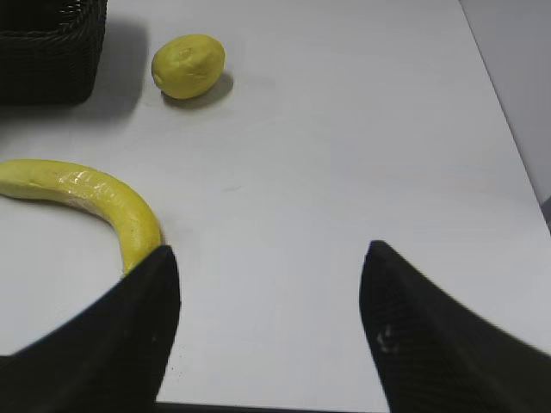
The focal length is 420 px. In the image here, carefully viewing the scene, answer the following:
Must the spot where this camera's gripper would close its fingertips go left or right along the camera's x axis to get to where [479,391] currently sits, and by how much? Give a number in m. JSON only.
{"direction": "right", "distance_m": 0.032}

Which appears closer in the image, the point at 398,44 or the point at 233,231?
the point at 233,231

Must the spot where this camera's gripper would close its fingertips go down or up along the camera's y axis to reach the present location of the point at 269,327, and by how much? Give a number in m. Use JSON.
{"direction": "down", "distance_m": 0.085}

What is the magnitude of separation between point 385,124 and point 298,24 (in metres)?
0.229

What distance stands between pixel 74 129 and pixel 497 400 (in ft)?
1.627

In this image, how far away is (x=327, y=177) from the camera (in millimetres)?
443

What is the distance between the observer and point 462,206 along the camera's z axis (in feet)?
1.396

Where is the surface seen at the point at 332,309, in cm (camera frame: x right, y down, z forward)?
(4.6, 9.9, 35.4)

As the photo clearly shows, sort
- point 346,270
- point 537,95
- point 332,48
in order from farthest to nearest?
point 332,48
point 537,95
point 346,270

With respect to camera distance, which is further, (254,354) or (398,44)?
(398,44)

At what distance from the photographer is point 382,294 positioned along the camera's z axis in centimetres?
10.6

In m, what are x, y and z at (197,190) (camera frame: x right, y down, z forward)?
(-0.081, 0.000, 0.426)

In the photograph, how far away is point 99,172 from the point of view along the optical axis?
0.386 m

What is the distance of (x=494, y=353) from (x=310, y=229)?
331 millimetres

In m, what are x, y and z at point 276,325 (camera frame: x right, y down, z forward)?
(-0.001, 0.110, 0.344)

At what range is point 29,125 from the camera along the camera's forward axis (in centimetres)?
47.6

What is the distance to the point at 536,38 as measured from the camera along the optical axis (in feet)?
1.605

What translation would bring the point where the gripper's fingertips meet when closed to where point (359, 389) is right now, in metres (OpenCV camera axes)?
(0.062, 0.123, 0.196)

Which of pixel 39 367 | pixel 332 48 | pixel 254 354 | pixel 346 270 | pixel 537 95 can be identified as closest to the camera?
pixel 39 367

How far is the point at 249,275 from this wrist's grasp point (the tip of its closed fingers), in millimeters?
256

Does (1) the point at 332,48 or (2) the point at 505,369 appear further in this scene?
(1) the point at 332,48

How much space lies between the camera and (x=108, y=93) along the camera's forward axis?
50.9 cm

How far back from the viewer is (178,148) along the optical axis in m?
0.461

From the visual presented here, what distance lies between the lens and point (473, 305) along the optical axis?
36.3cm

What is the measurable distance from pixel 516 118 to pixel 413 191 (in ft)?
0.578

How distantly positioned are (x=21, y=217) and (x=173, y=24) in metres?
0.346

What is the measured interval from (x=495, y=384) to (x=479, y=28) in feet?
2.173
